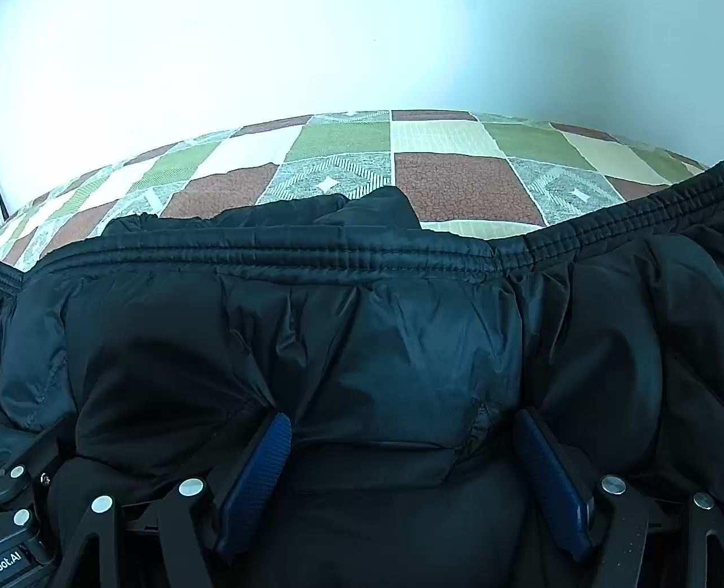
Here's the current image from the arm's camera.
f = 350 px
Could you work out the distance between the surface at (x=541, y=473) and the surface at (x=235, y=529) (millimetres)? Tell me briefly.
The surface at (x=541, y=473) and the surface at (x=235, y=529) sit about 79 millimetres from each other.
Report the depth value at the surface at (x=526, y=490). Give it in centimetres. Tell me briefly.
The distance between the lens and the surface at (x=526, y=490) is 8 centimetres.
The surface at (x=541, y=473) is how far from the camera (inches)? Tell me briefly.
The surface at (x=541, y=473) has a depth from the camera of 3 inches.
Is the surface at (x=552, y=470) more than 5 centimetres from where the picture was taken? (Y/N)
Y
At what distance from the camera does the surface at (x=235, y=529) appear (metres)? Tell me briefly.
The surface at (x=235, y=529) lies at roughly 0.06 metres from the camera.
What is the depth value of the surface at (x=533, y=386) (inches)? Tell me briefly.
Along the camera's viewing axis, the surface at (x=533, y=386) is 4 inches out.
